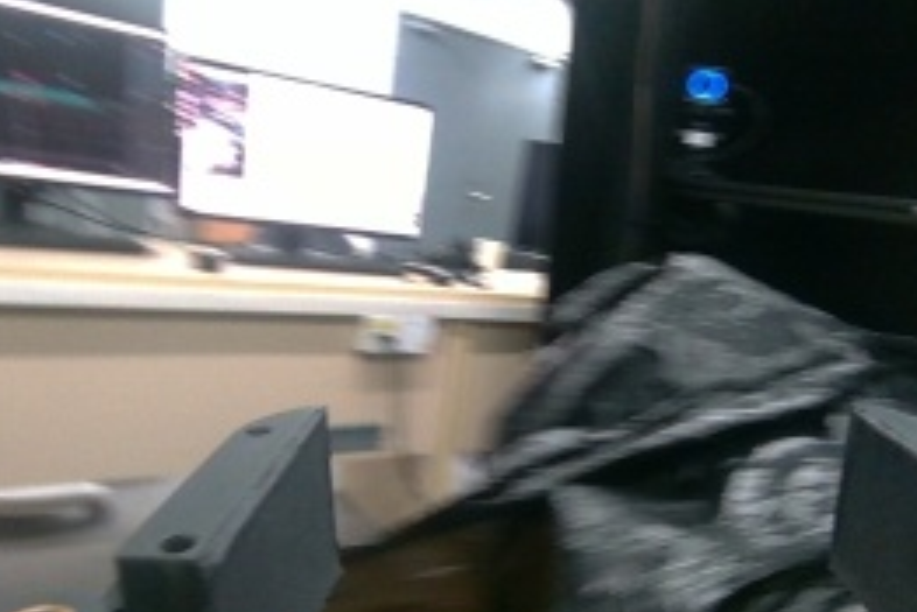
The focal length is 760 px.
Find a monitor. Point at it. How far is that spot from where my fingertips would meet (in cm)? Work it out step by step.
Where the fingertips would meet: pixel (573, 462), depth ≈ 11.4 cm
Monitor: pixel (302, 152), depth ≈ 188.3 cm
Forward = object depth - fingertip depth = 188.3 - 11.4 = 176.9 cm
Right of the fingertips ≈ -52.3 cm
Down from the fingertips ≈ -65.5 cm
Total distance = √(forward² + right² + down²) = √(176.9² + (-52.3)² + (-65.5)²) = 195.8 cm
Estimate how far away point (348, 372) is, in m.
1.725
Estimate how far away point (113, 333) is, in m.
1.420
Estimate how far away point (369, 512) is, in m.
2.221
